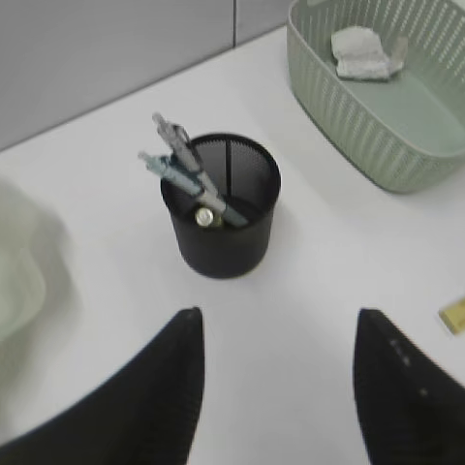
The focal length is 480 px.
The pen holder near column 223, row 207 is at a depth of 31 centimeters.
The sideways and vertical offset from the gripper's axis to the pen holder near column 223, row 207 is 3 centimeters to the left and 4 centimeters down.
